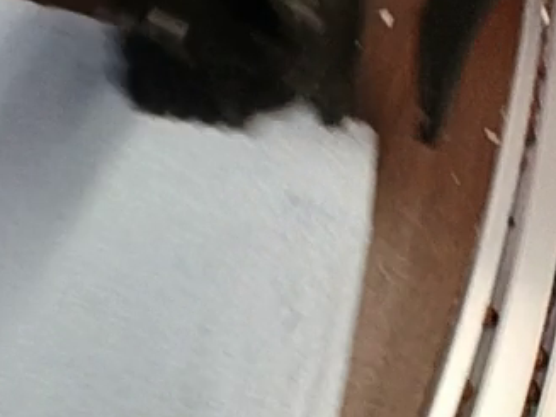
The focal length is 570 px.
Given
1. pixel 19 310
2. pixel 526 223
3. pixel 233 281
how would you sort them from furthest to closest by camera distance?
pixel 526 223, pixel 233 281, pixel 19 310

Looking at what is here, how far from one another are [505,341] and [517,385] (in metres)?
0.018

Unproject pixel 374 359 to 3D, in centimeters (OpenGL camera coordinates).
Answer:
(3.3, -5.0, -18.5)

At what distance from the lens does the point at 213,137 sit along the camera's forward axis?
7.58 inches

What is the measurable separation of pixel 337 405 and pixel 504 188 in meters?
0.118

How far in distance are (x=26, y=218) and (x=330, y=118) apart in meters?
0.107

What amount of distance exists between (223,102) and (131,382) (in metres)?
0.099

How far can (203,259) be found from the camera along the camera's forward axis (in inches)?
6.94

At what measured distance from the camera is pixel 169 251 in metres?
0.174

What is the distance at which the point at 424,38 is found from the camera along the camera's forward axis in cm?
15.1

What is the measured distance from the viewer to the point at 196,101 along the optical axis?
19.5 cm

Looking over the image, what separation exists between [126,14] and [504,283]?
17.7 centimetres

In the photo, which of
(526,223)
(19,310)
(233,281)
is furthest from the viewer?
(526,223)

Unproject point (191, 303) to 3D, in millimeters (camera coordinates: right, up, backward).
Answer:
(-26, -29, -171)

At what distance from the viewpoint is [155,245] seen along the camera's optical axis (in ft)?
0.568

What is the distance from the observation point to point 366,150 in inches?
8.36

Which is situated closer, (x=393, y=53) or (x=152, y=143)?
(x=152, y=143)

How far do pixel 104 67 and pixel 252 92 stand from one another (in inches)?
2.08

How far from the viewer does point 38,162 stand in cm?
17.0

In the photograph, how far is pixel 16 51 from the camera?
0.182 m

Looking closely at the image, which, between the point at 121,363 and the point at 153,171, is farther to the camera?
the point at 153,171

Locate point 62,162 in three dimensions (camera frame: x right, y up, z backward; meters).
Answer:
(-0.068, 0.015, -0.173)

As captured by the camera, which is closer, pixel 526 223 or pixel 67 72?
pixel 67 72
